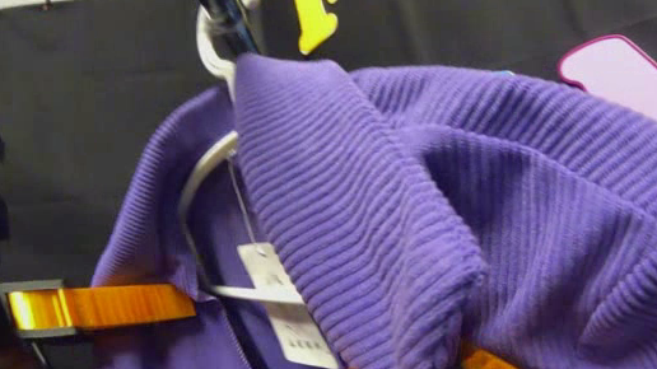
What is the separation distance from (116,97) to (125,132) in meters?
0.153

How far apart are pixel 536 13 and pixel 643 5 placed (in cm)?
16.9

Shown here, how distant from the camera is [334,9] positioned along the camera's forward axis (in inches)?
34.71

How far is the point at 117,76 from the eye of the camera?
128.8cm

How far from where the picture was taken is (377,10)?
767mm

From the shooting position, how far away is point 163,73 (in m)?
1.344

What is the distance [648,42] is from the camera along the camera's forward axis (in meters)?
0.362

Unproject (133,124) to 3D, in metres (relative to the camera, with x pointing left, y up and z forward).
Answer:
(0.692, 0.215, 1.288)

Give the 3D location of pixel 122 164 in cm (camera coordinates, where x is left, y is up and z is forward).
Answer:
(70.6, 5.8, 125.5)

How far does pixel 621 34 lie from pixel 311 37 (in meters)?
0.746

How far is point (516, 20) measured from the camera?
525 millimetres

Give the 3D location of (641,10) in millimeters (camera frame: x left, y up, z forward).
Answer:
(-391, 254, 362)

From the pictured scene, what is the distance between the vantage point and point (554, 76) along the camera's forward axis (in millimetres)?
491

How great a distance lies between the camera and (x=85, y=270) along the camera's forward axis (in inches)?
45.76

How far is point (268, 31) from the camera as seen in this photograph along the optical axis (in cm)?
115.2
